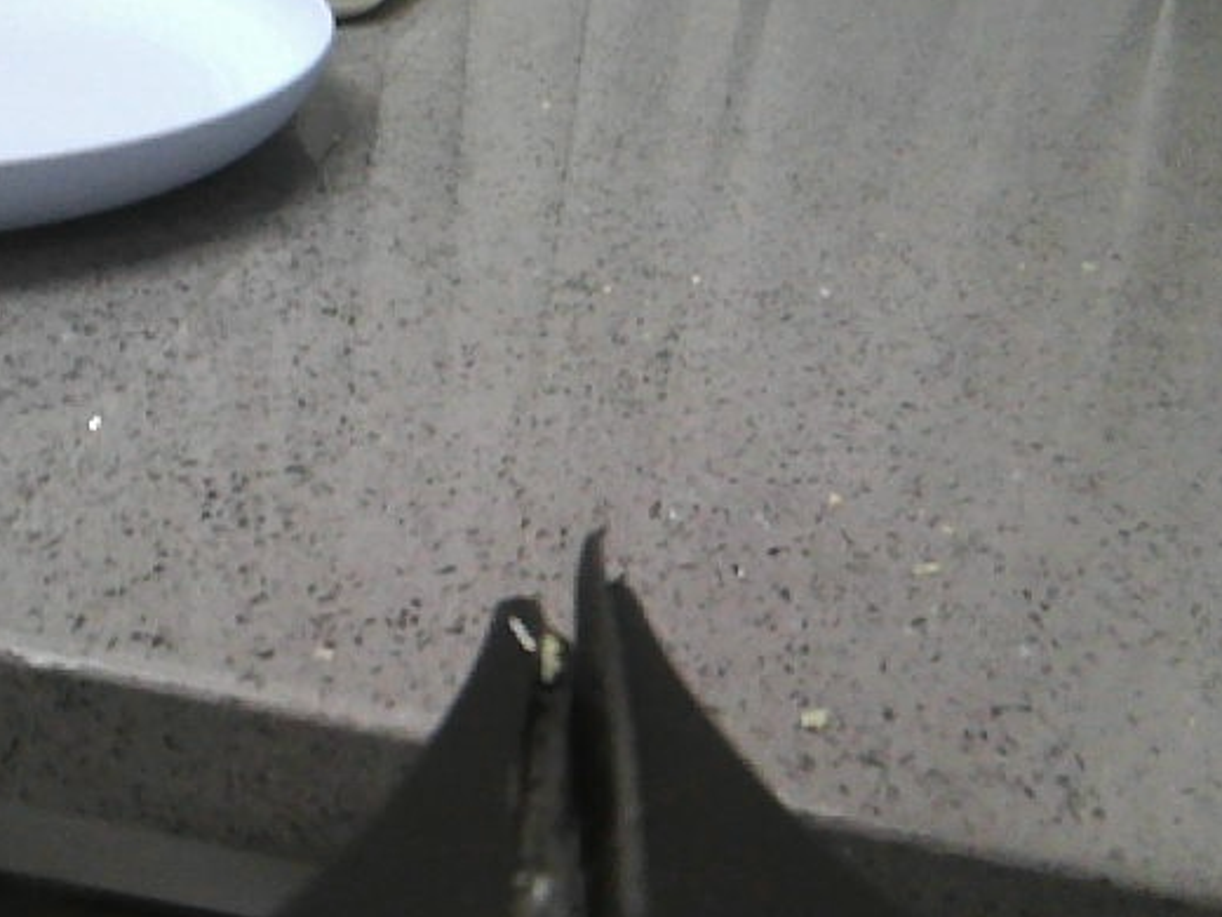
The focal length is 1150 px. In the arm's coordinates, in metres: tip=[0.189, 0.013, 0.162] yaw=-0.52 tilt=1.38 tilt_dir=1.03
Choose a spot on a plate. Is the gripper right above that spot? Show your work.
Plate: pixel (15, 69)
Spot straight below the gripper: below the image
Error right in the image ≈ -0.172 m
Error up in the image ≈ 0.286 m
Image right, in the arm's axes = (cos(yaw), sin(yaw)) = (cos(-0.52), sin(-0.52)) = (0.868, -0.497)
Image up, in the arm's axes = (-sin(yaw), cos(yaw)) = (0.497, 0.868)
Move = error right * image right + error up * image up = -0.172 * (0.868, -0.497) + 0.286 * (0.497, 0.868) = (-0.007, 0.334) m
Target = tip + move = (0.189, 0.013) + (-0.007, 0.334) = (0.182, 0.347) m
Length of the move = sqrt((-0.007)^2 + 0.334^2) = 0.334 m
Lined up (within 0.02 m)? 0.334 >= 0.02, so no
